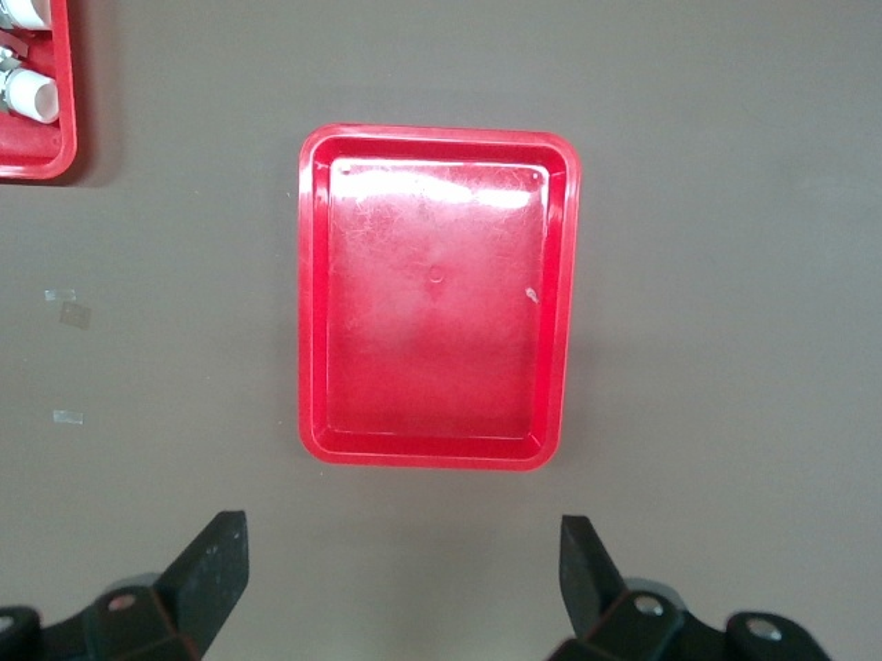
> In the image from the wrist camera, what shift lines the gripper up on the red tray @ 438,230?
right: 0.9 cm, up: 11.8 cm
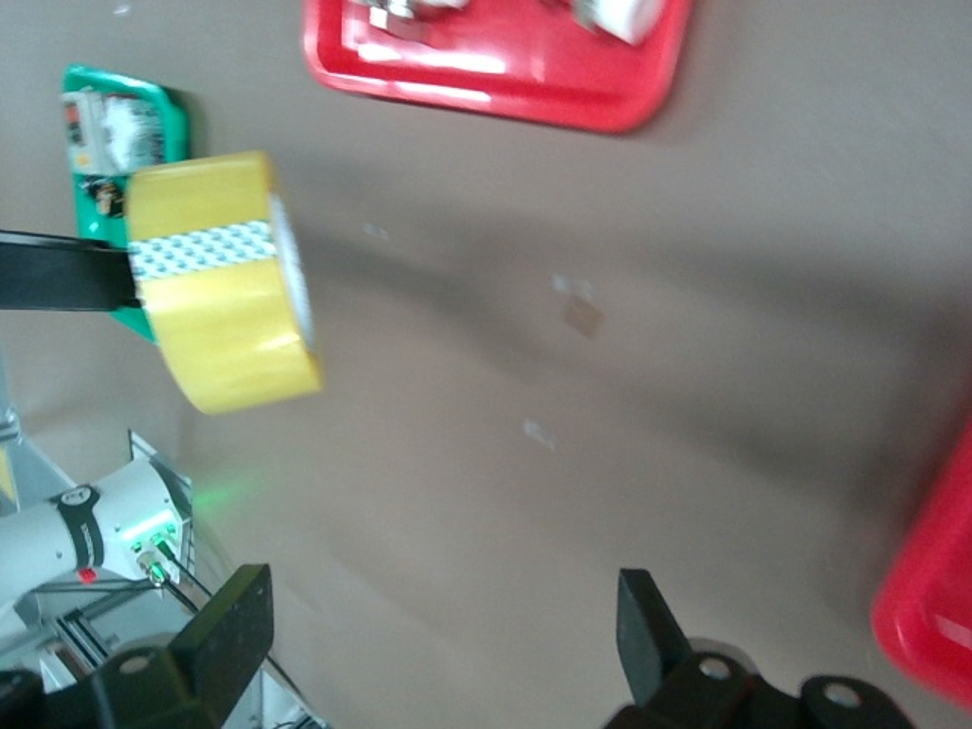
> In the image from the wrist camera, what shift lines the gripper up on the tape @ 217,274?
left: 8.9 cm, up: 8.7 cm
